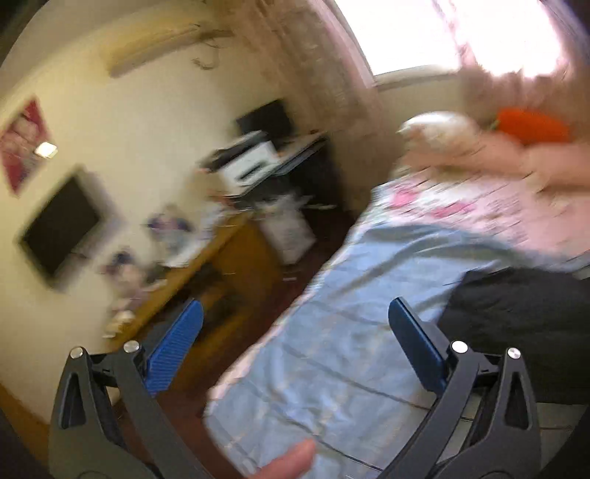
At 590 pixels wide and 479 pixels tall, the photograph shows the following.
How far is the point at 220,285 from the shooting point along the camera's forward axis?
4.178 ft

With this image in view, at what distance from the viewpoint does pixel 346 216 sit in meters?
1.849

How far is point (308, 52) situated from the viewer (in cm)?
109.8

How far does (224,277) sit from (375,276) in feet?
2.884

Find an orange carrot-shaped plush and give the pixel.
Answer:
(531, 127)

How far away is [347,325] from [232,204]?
1023mm

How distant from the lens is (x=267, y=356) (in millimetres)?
578

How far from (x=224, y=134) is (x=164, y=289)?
1167 millimetres

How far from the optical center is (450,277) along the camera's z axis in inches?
19.60

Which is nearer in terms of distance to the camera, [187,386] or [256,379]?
[256,379]

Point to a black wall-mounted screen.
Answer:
(61,228)

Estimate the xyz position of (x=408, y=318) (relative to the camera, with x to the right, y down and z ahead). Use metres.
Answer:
(0.054, 0.040, 0.093)

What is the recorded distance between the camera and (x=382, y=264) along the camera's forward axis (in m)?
0.652

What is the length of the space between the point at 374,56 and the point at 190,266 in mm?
1673

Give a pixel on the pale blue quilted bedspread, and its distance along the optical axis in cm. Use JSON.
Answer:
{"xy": [332, 353], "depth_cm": 50.8}

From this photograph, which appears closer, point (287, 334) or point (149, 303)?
point (287, 334)

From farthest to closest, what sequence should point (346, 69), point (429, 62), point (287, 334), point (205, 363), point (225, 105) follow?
1. point (225, 105)
2. point (205, 363)
3. point (346, 69)
4. point (429, 62)
5. point (287, 334)

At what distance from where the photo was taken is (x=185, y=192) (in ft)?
4.677

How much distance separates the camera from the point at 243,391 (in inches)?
20.00

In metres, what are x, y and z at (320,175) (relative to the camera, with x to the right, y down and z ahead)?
(0.193, -0.447, 1.666)
